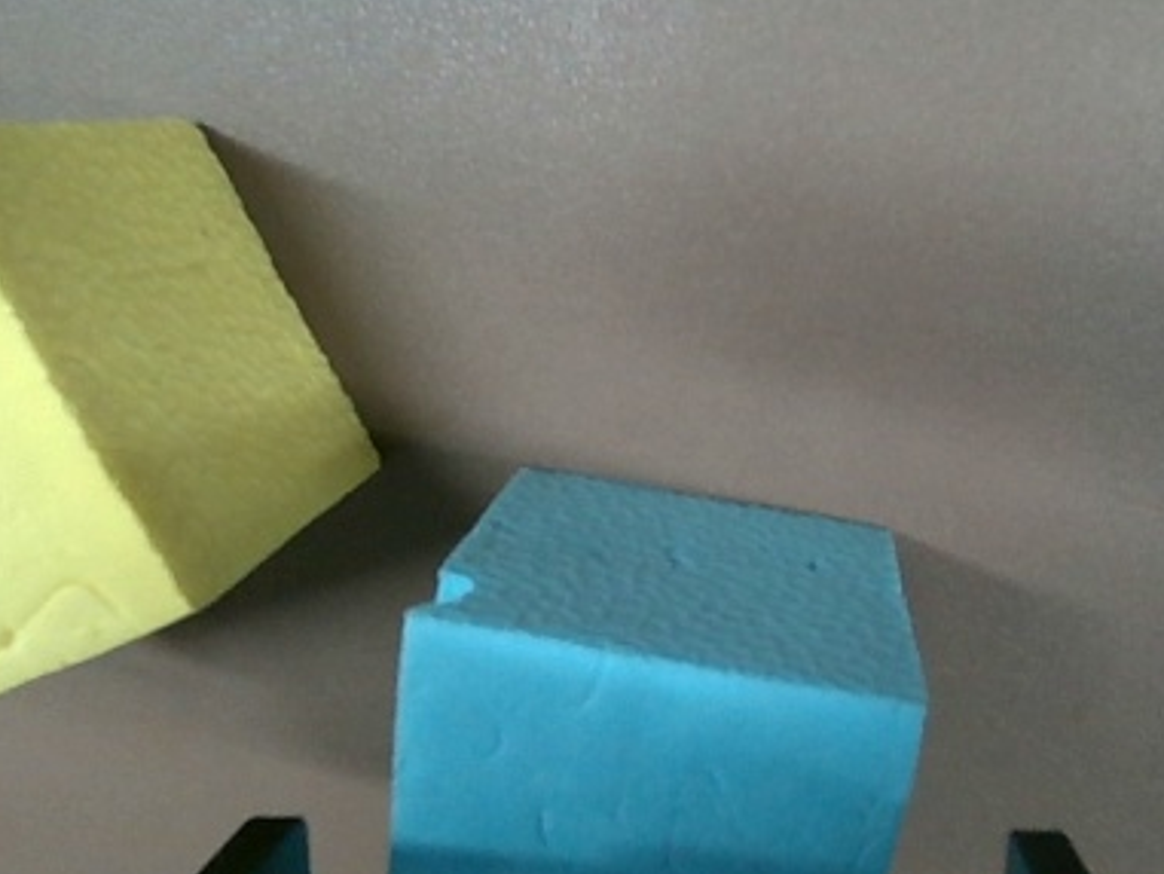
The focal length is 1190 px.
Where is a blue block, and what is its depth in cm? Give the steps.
Location: (667, 698)
Edge pixels: (398, 749), (894, 839)
Apparent size = sqrt((894 - 398)^2 + (839 - 749)^2) = 504 px
Actual size ≈ 5.8 cm
Distance from the camera = focal length * actual size / apparent size = 1190 * 5.8 / 504 = 13.7 cm
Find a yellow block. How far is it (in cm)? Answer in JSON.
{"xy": [47, 407], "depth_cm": 12.9}
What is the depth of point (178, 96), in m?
0.18
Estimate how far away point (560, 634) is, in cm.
13.3
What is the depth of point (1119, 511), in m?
0.18
